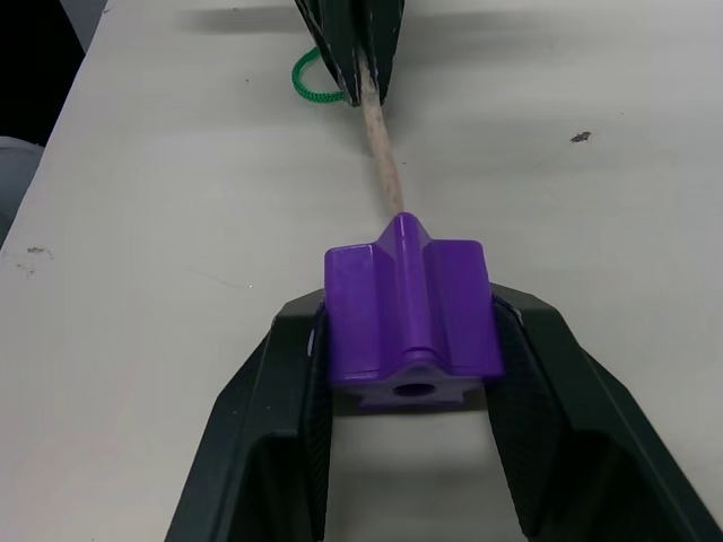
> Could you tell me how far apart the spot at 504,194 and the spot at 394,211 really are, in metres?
That's roughly 0.030 metres.
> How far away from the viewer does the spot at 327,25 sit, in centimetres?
That's 10.3 centimetres.
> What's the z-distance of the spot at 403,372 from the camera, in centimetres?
Depth: 7.0 centimetres.
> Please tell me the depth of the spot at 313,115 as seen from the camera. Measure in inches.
Maybe 5.2 inches.
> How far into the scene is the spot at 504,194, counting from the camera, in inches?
Looks like 4.5 inches.
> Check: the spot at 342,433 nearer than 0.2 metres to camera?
Yep
